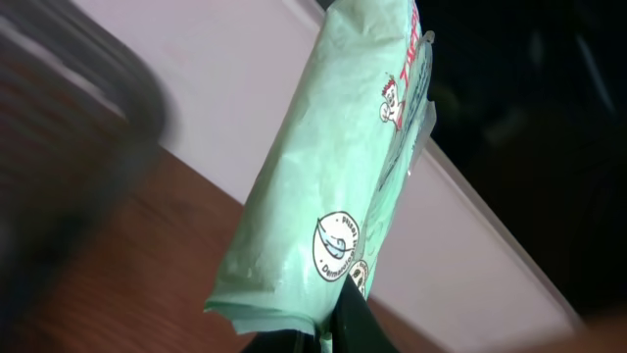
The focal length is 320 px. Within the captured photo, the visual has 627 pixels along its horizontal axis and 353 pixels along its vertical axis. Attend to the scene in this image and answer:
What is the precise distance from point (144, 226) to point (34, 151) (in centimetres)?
17.4

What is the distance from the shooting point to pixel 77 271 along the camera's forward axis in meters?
0.394

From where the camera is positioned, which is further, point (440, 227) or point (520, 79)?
point (440, 227)

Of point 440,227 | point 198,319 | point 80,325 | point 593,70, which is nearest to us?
point 80,325

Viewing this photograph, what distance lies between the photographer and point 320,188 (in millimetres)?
69

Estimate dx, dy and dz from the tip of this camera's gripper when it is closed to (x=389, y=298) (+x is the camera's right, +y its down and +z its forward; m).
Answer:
(0.211, 0.311, 0.807)

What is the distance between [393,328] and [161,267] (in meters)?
0.655

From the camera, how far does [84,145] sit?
19.19 inches

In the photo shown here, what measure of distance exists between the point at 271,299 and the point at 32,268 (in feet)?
1.455

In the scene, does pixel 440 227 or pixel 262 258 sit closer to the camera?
pixel 262 258

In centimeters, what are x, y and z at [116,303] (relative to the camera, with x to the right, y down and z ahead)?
(-25.7, 16.3, 40.6)

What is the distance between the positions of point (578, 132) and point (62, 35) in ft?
2.994

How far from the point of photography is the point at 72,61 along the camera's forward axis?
1.650ft

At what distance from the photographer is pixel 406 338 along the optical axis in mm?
891

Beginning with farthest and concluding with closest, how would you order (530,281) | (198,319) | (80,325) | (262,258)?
(530,281)
(198,319)
(80,325)
(262,258)

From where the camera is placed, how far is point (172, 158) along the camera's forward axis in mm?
608

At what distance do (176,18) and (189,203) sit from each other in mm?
305

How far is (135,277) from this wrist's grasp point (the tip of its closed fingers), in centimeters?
44.1

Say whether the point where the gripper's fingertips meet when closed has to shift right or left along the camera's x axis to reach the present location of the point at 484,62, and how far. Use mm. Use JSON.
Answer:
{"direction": "right", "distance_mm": 281}

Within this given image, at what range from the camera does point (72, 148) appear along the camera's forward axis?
0.471m

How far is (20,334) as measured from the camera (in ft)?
1.077

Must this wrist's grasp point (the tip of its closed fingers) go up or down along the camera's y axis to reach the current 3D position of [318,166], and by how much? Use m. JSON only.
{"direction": "up", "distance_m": 0.036}

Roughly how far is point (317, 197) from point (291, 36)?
0.456 metres

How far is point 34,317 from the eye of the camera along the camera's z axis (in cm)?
34.3

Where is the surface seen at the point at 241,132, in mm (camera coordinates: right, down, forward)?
(-134, -80, 576)

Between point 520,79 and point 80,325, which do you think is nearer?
point 80,325

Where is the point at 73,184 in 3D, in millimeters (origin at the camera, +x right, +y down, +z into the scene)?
(-342, 11, 445)
